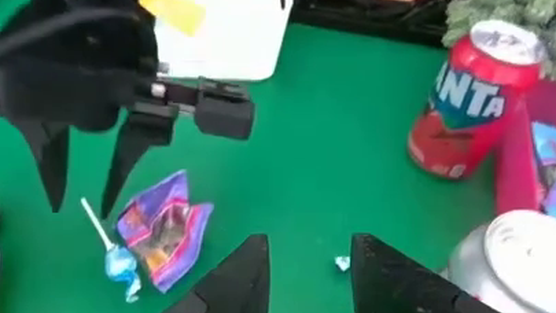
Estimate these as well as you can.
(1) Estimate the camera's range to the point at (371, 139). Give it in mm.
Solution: About 431 millimeters from the camera.
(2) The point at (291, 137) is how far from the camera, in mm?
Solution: Close to 419 millimeters.
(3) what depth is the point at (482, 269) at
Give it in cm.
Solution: That's 19.9 centimeters.
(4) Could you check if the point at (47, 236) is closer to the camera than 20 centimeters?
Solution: No.
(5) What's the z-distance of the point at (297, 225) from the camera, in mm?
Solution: 350 millimeters.
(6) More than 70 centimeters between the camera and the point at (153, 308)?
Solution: No.
